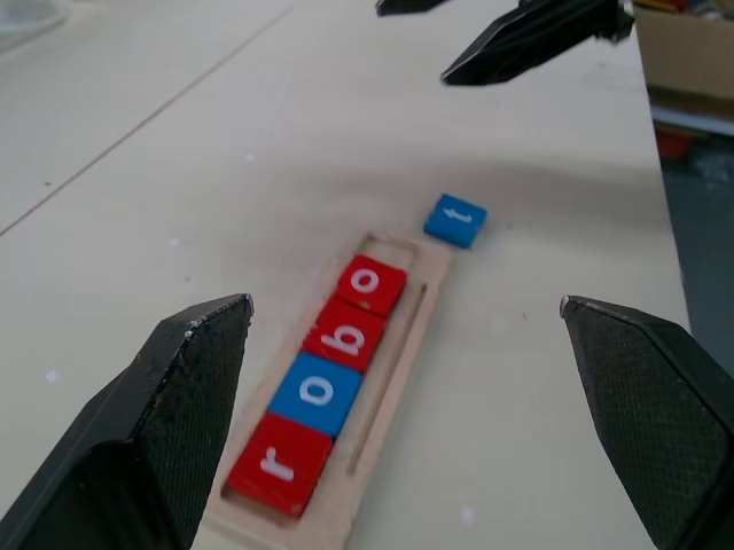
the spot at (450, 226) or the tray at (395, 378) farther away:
The spot at (450, 226)
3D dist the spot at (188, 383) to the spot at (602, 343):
0.074 meters
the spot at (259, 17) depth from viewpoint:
0.488 meters
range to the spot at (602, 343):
0.085 meters
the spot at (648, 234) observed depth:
0.277 meters
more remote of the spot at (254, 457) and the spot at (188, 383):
The spot at (254, 457)
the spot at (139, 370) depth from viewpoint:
0.066 meters
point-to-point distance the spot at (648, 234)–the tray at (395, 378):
0.193 meters
